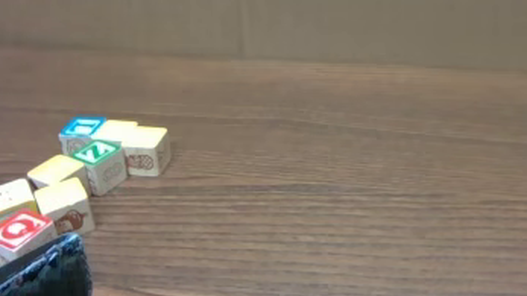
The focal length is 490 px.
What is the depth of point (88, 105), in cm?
53.2
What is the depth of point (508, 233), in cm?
36.3
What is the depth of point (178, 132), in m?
0.483
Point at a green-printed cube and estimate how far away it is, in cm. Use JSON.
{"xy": [104, 158], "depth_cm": 39.1}
